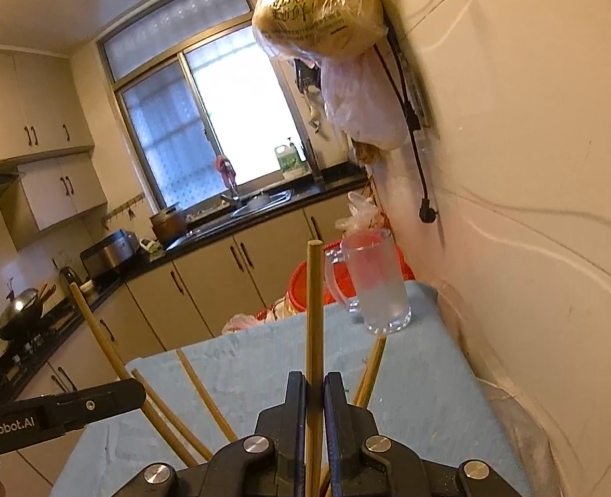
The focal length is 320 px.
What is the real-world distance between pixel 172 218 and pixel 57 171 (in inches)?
34.70

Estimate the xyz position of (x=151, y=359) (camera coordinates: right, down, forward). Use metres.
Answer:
(-0.369, 0.251, 0.659)

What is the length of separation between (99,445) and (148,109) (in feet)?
7.364

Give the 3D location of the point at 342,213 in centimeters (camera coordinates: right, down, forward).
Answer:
(17.3, -17.0, 150.6)

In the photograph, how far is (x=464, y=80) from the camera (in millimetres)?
339

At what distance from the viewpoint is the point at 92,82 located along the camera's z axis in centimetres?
175.9

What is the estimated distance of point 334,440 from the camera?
3.00 inches

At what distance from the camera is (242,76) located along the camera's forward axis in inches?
75.38

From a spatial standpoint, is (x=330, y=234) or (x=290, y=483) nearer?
(x=290, y=483)

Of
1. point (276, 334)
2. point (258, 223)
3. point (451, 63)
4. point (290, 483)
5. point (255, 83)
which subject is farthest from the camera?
point (255, 83)

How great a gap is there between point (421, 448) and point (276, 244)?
1341 millimetres

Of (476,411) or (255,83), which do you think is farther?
(255,83)

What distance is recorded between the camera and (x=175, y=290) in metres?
1.633

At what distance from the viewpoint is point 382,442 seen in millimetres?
72

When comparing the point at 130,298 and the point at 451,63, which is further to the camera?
the point at 130,298

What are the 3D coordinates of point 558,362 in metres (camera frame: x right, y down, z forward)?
(0.317, 0.127, 0.285)

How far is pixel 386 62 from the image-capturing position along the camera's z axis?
55.1 centimetres

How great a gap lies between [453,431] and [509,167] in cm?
31.0

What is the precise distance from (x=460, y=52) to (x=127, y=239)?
1.919 metres

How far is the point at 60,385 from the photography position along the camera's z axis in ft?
2.993

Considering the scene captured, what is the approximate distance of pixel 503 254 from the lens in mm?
399

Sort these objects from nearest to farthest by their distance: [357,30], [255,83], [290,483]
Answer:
[290,483], [357,30], [255,83]

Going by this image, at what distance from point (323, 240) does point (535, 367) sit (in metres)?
1.246
